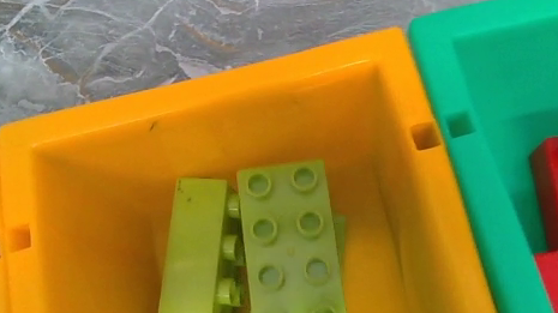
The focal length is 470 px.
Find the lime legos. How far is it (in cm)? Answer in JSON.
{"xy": [291, 252], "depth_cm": 16.4}
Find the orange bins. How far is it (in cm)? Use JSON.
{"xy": [97, 168], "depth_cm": 14.6}
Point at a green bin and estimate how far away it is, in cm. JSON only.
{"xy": [483, 83], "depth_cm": 15.5}
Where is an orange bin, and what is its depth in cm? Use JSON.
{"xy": [97, 215], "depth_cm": 15.4}
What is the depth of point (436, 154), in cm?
12.4
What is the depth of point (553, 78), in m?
0.158
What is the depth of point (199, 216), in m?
0.168
